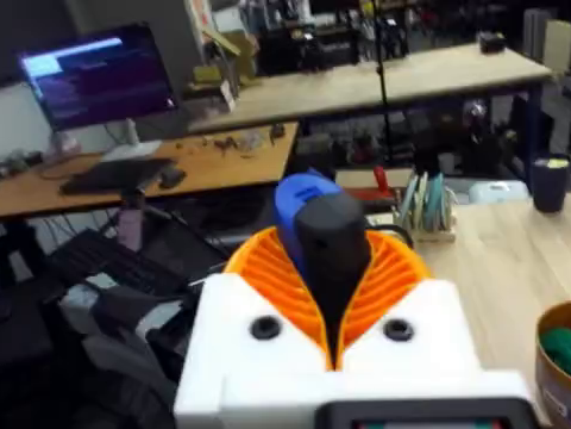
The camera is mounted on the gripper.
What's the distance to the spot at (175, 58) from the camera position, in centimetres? Approximately 333 cm
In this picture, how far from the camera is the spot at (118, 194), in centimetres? Approximately 171 cm
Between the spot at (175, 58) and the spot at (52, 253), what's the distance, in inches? Approximately 100 in
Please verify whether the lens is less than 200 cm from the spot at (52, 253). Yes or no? Yes
